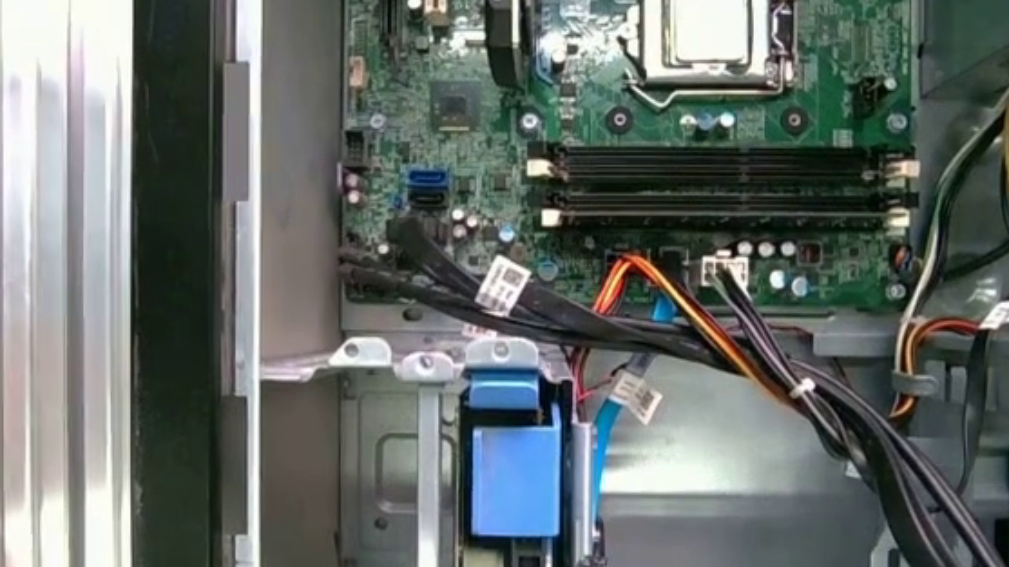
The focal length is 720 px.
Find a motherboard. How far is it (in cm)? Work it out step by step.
Pixel: (602, 71)
Edge pixels: (345, 96), (915, 96)
Size in the image = 915 - 345 = 570 px
Actual size: about 24.6 cm
Distance = focal length * actual size / size in the image = 720 * 24.6 / 570 = 31.1 cm
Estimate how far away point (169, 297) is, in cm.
15.7
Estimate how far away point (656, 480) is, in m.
0.327
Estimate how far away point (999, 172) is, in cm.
30.8
